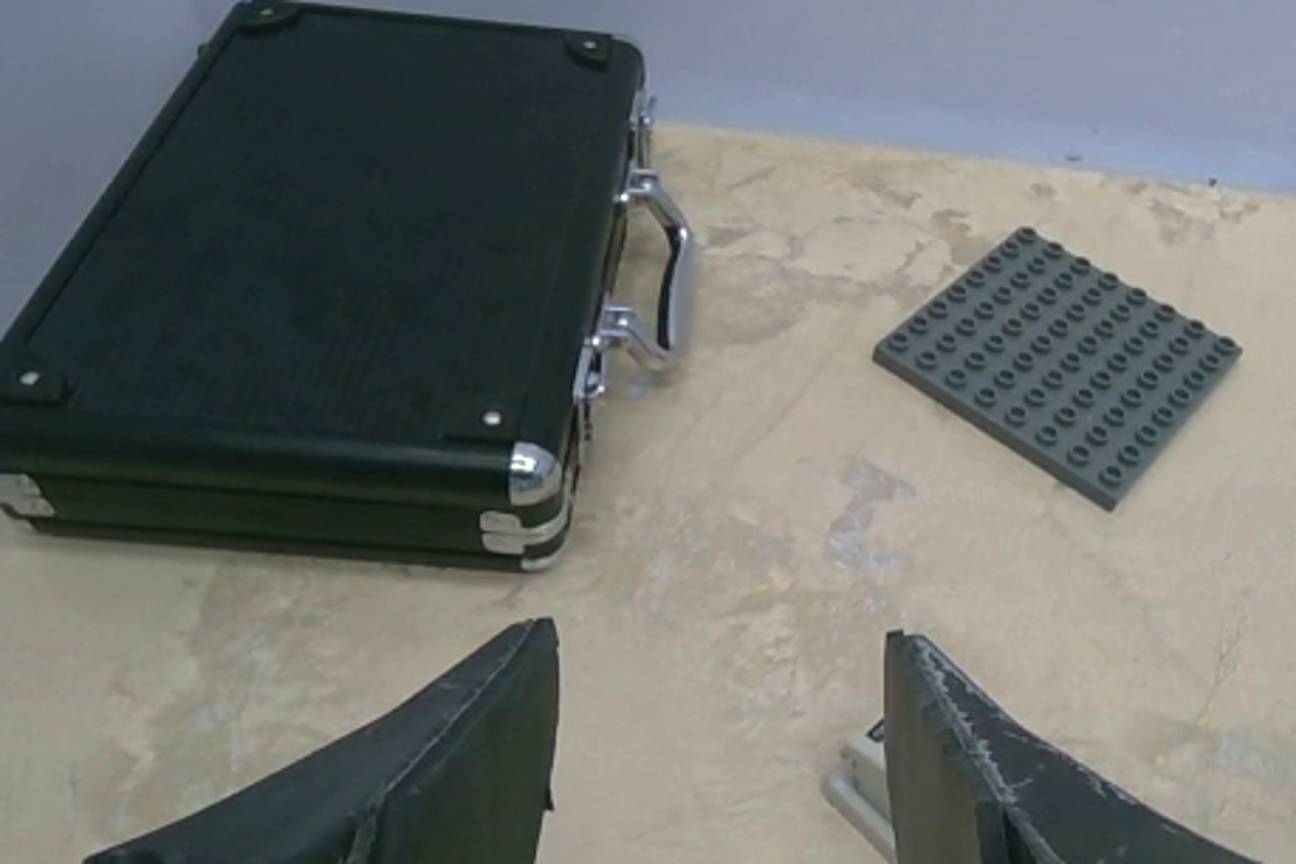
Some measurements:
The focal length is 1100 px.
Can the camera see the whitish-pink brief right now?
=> No
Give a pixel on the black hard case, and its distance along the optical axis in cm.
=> (x=309, y=241), 43.2 centimetres
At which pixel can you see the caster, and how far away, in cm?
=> I don't see a caster.
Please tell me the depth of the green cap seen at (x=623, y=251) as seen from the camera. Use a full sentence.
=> I'd need a view that shows the green cap, and this one doesn't.
